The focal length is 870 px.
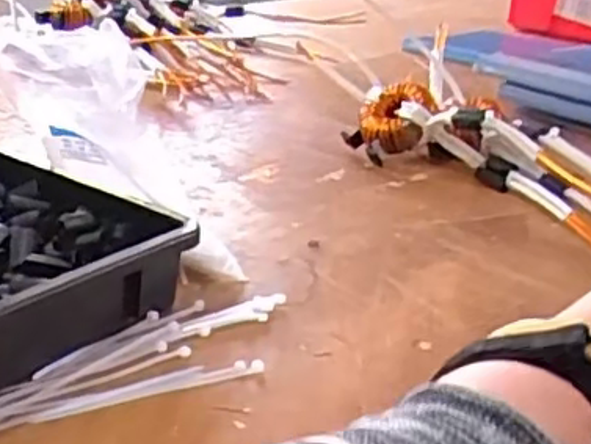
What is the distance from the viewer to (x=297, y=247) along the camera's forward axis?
724mm

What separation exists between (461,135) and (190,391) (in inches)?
18.05

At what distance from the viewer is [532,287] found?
0.694m

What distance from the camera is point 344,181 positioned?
0.875 m

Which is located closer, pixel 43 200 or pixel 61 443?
pixel 61 443

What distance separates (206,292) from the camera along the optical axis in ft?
2.103

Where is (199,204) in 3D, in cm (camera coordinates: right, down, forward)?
(-8.8, -1.6, 79.8)

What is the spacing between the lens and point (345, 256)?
2.351ft

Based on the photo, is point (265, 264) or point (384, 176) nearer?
point (265, 264)

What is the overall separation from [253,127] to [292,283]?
15.45 inches

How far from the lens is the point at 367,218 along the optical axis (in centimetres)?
79.0

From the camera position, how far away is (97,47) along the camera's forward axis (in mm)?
665

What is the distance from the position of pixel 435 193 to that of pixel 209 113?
0.320 metres

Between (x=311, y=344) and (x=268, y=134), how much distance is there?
1.487 ft

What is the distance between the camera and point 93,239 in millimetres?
591

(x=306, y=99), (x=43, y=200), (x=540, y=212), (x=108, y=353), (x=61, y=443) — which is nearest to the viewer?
(x=61, y=443)

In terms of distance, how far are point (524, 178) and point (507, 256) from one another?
0.407ft

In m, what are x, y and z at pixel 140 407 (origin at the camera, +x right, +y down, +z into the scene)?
(-0.090, 0.107, 0.501)

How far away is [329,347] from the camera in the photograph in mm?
581

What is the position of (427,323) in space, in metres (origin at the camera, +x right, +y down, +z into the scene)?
(0.090, 0.071, 0.635)

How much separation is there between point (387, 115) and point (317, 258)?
10.68 inches

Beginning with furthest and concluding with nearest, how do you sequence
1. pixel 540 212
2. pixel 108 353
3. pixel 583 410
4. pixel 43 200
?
pixel 540 212, pixel 43 200, pixel 108 353, pixel 583 410

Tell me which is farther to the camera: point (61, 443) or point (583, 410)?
point (61, 443)
